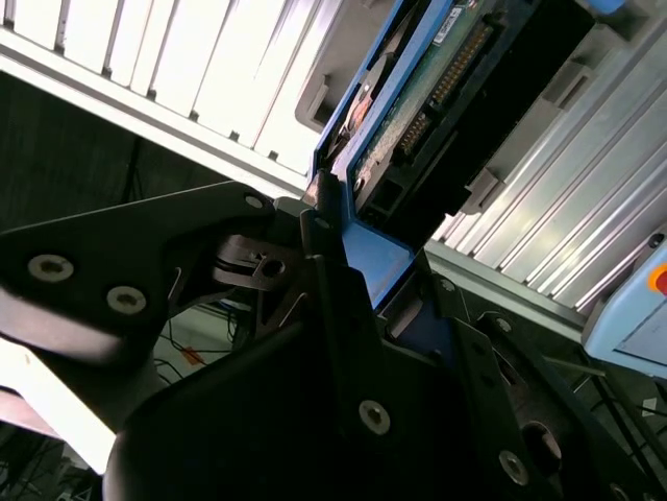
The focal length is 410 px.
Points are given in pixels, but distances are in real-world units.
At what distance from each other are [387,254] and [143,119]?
13.20 inches

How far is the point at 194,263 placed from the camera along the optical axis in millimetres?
95

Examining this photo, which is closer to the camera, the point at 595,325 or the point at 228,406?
the point at 228,406

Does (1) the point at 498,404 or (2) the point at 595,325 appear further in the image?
(2) the point at 595,325

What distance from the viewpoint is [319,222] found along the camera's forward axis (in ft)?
0.380

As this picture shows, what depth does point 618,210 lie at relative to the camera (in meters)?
0.423

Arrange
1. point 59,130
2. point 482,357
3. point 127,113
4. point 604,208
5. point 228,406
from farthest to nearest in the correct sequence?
point 59,130 > point 604,208 > point 127,113 > point 482,357 > point 228,406

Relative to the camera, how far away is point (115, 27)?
33.7 centimetres

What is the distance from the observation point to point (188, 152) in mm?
392

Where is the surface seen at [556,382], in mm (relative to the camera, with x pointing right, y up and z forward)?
(57, -34, 104)

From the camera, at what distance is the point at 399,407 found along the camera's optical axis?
2.75 inches

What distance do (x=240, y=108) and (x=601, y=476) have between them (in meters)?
0.364

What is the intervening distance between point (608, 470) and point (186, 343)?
1.514 m

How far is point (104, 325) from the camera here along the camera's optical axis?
0.063 m

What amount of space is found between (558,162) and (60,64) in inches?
18.15

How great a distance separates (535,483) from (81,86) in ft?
1.415

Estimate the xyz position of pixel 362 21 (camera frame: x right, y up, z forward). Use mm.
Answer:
(24, 181, 327)

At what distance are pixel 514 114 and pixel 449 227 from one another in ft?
1.093

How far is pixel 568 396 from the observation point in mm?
100

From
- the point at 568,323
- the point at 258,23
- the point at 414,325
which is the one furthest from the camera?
the point at 568,323

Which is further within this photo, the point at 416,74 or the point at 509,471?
the point at 416,74

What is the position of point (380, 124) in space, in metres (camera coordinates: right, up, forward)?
(0.018, 0.044, 0.148)

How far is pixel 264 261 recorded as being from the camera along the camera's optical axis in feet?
0.352
